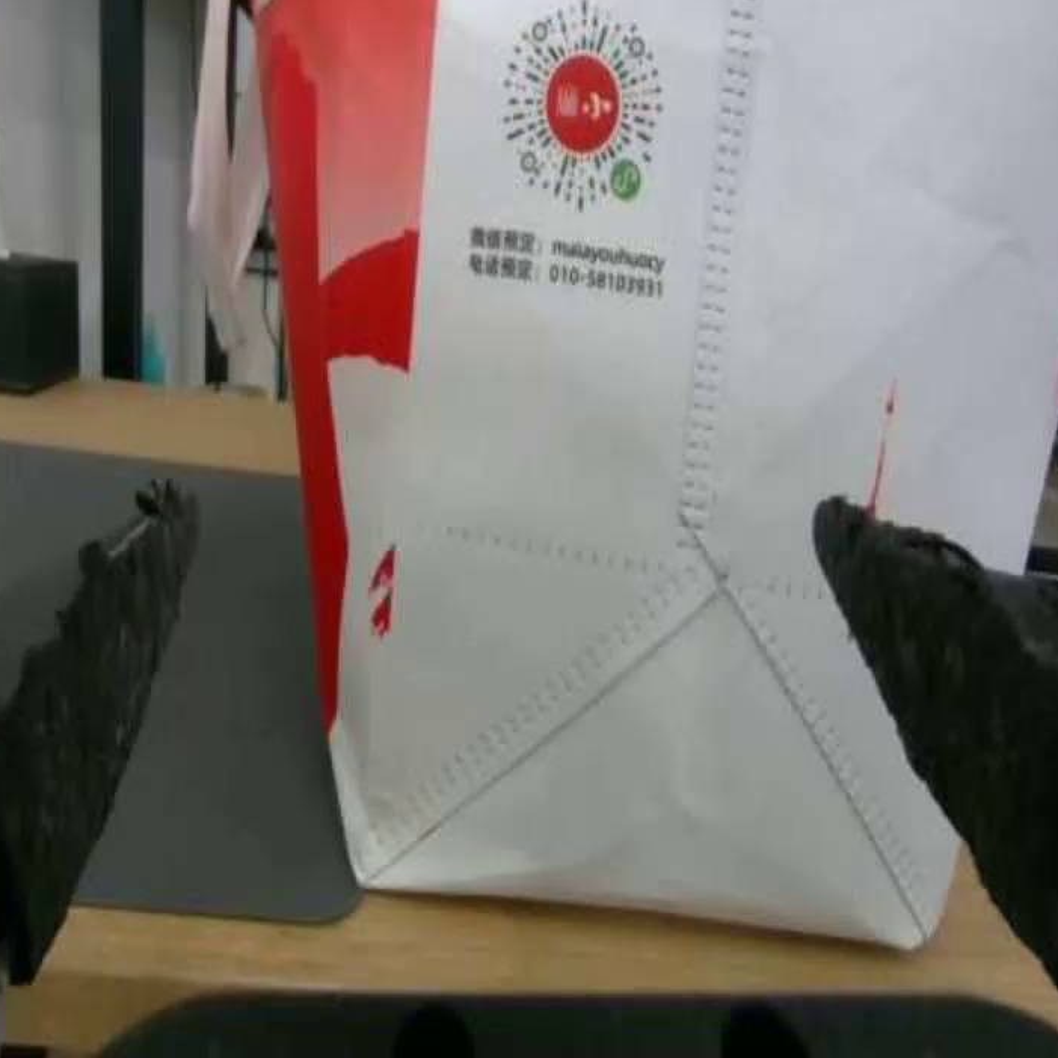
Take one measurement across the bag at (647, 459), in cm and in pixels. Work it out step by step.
Actual span ≈ 23.0 cm
Endpoints: (302, 459), (1046, 459)
Span in pixels = 1046 − 302 = 744 px
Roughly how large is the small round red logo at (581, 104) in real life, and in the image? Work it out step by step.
Actual span ≈ 2.1 cm
Endpoints: (545, 104), (618, 104)
Span in pixels = 618 − 545 = 73 px
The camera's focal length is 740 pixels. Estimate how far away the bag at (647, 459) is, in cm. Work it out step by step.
Distance from the camera = focal length × actual span ÷ span in pixels = 740 × 23.0 ÷ 744 = 22.9 cm
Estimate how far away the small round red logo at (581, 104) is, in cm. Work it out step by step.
Distance from the camera = focal length × actual span ÷ span in pixels = 740 × 2.1 ÷ 73 = 21.3 cm
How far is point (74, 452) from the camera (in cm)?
61.9
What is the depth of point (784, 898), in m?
0.230
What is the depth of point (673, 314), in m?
0.211
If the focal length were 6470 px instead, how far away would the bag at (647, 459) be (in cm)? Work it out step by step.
Distance from the camera = focal length × actual span ÷ span in pixels = 6470 × 23.0 ÷ 744 = 200.0 cm
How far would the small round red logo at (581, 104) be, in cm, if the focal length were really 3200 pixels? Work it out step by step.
Distance from the camera = focal length × actual span ÷ span in pixels = 3200 × 2.1 ÷ 73 = 92.1 cm
